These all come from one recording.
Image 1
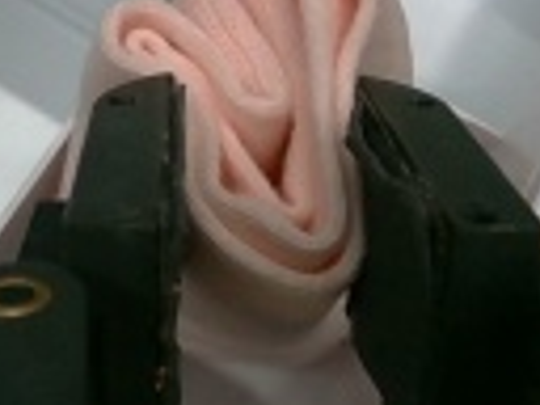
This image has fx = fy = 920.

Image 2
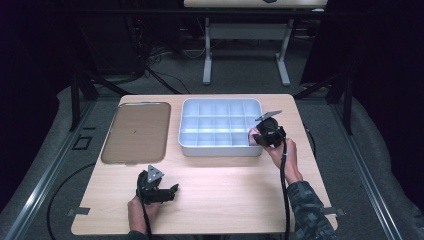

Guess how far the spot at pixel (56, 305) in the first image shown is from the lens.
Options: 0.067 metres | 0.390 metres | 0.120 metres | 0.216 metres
0.067 metres
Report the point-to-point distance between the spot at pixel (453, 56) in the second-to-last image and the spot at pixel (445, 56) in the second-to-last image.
0.002 metres
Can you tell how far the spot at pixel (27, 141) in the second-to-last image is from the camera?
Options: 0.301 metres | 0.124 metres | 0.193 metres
0.193 metres
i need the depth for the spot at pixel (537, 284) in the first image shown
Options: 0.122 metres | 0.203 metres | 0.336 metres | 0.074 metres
0.074 metres
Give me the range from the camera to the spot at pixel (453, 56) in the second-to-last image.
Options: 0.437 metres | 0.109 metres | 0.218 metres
0.218 metres
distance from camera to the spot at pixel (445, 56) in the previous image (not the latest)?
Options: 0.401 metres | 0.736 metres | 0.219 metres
0.219 metres
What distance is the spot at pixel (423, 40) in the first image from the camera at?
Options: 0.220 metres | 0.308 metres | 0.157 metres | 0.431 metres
0.220 metres
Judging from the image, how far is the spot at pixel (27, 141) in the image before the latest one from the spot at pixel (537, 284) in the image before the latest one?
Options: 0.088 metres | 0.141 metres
0.141 metres
